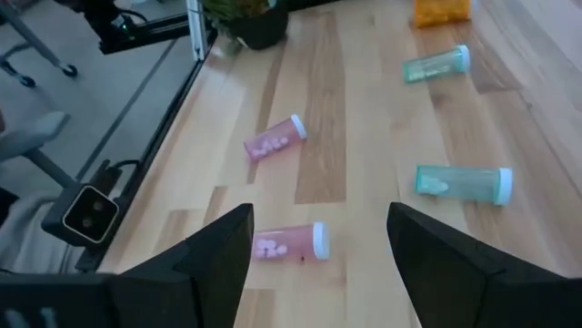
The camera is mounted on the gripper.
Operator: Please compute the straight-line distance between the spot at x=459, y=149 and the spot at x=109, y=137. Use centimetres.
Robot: approximately 226.0 cm
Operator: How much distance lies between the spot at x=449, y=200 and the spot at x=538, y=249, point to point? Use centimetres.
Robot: approximately 6.0 cm
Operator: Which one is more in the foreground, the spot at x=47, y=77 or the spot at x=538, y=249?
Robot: the spot at x=538, y=249
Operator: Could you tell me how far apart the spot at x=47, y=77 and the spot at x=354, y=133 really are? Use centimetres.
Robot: approximately 387.2 cm
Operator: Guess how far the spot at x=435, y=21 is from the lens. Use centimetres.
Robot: approximately 37.5 cm
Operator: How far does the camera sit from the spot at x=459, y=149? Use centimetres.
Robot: approximately 25.4 cm
